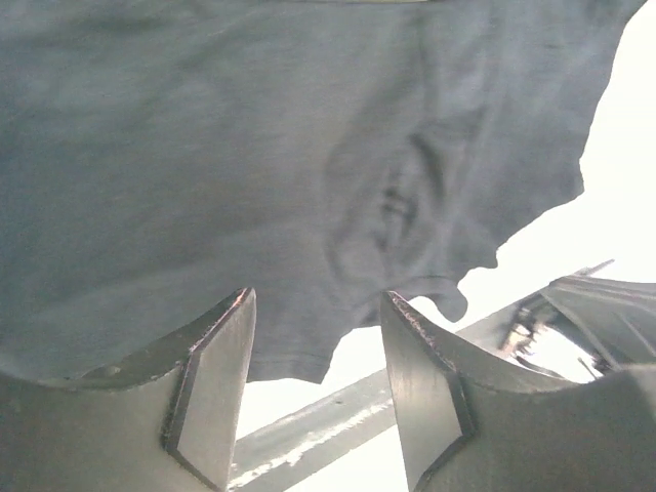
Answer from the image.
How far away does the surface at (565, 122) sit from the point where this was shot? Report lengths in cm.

26.8 cm.

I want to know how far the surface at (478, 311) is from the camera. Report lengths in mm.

363 mm.

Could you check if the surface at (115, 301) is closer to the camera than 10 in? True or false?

True.

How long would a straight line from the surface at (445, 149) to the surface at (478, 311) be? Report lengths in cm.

19.8 cm.

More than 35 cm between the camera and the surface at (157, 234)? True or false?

False.

